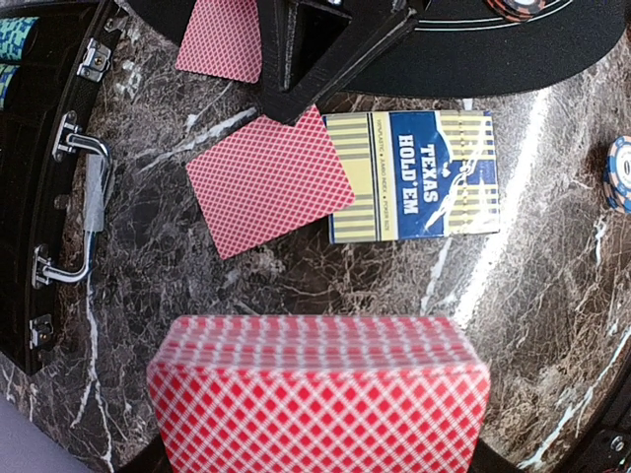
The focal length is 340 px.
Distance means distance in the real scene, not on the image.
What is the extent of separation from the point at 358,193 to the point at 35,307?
0.800 ft

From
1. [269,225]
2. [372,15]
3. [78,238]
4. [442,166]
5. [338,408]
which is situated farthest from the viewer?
[78,238]

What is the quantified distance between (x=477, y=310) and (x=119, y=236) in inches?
9.21

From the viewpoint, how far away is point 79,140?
0.179 metres

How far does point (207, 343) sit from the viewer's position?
6.1 cm

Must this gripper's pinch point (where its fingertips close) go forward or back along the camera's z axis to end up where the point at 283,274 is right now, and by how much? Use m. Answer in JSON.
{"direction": "forward", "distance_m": 0.101}

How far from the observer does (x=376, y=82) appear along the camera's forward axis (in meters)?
0.173

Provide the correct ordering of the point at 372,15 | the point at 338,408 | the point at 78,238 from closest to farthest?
the point at 338,408, the point at 372,15, the point at 78,238

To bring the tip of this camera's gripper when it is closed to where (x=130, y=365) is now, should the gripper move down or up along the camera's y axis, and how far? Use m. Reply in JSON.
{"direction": "down", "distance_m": 0.040}

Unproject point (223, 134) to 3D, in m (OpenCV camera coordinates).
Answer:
(-0.049, -0.061, 0.190)

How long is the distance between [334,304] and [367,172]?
0.077 m

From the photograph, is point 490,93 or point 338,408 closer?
point 338,408

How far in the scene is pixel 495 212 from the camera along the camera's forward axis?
0.512ft

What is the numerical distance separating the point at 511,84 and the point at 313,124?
4.89 inches

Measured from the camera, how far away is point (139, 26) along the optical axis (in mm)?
190

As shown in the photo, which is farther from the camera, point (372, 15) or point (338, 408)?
point (372, 15)

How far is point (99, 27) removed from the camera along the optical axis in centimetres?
16.5

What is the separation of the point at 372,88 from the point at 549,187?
123mm

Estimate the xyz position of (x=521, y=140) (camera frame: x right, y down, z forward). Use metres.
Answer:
(0.127, -0.058, 0.168)

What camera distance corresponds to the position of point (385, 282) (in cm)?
18.6

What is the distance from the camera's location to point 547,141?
16.5 centimetres

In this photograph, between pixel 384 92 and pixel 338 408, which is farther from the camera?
pixel 384 92

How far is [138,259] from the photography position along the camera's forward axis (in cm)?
20.5

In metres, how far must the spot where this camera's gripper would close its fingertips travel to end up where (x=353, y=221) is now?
0.098

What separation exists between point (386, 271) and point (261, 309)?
77 millimetres

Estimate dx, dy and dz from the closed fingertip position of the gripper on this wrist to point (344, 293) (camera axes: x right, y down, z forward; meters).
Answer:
(0.019, -0.023, 0.098)

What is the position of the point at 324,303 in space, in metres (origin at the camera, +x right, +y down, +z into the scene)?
(0.010, 0.037, 0.192)
